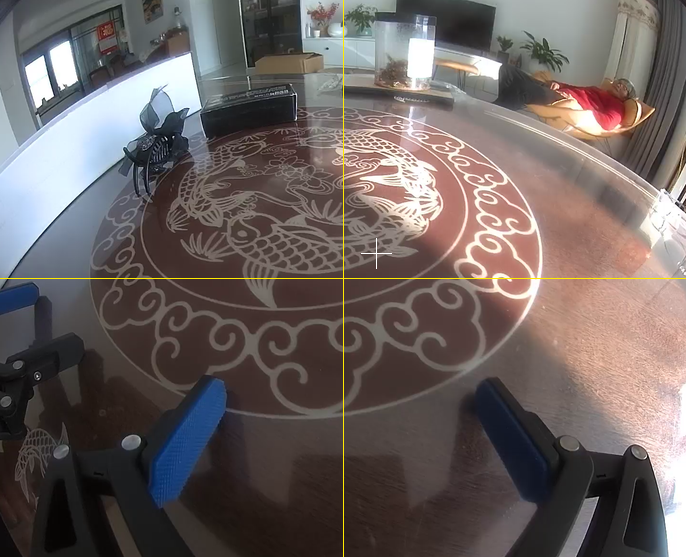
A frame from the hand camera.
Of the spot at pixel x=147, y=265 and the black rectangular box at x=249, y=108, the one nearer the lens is the spot at pixel x=147, y=265.
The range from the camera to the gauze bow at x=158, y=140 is 21.0 cm.
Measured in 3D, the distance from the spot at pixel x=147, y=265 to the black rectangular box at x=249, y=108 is 19.8 cm.
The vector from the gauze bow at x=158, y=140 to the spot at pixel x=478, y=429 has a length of 31.3 cm.
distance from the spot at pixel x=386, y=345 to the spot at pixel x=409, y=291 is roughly 3.3 cm
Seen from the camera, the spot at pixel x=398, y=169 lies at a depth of 21.7 cm.
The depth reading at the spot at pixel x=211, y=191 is 20.5 cm.
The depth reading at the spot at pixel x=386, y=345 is 12.6 cm.
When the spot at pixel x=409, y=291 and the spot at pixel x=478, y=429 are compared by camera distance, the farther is the spot at pixel x=409, y=291.
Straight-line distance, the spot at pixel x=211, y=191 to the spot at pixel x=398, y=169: 14.5 cm.
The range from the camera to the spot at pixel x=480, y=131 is 28.6 cm.
